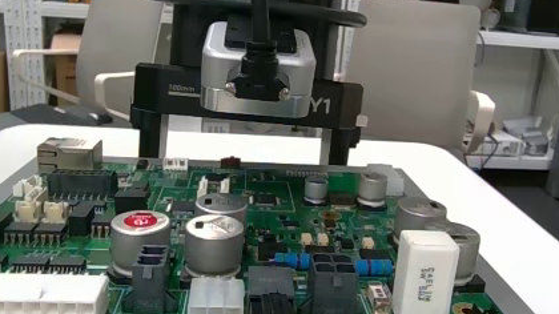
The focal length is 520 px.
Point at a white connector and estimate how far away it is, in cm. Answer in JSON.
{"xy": [217, 308], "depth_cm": 13.5}
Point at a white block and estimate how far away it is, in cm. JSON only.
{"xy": [426, 277], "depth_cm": 14.3}
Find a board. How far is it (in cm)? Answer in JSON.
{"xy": [284, 226], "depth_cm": 20.6}
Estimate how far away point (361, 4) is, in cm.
179.1
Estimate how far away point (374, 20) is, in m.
1.769
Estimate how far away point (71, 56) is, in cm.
196.7
